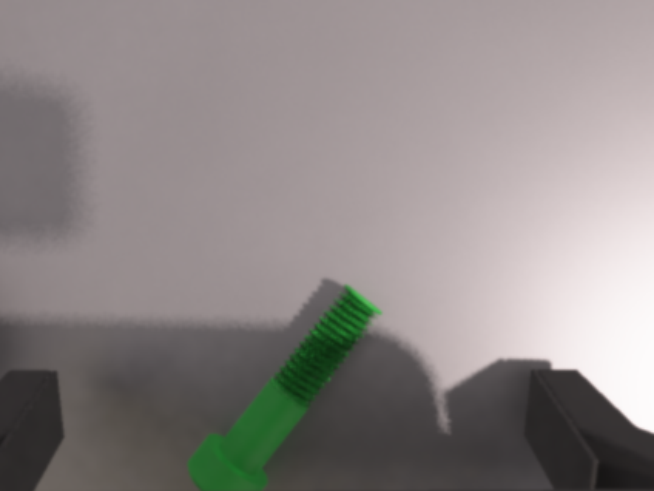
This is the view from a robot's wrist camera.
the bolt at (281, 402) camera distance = 11.3 centimeters
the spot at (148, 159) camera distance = 12.8 centimeters
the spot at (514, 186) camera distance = 12.2 centimeters
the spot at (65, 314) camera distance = 12.8 centimeters
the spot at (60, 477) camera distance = 12.6 centimeters
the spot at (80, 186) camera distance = 12.9 centimeters
